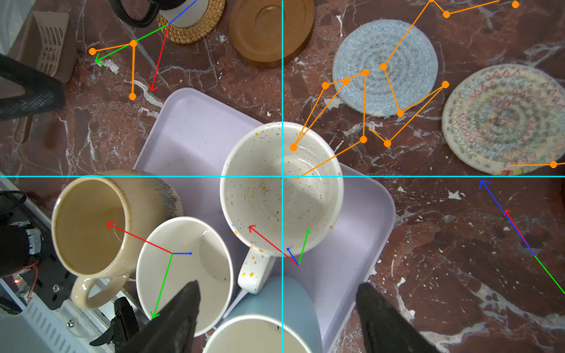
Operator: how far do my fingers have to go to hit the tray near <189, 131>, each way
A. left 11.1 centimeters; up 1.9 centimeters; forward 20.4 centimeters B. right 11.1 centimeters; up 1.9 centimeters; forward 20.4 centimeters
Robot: A. left 11.1 centimeters; up 1.9 centimeters; forward 20.4 centimeters
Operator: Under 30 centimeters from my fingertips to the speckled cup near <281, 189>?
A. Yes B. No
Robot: A. Yes
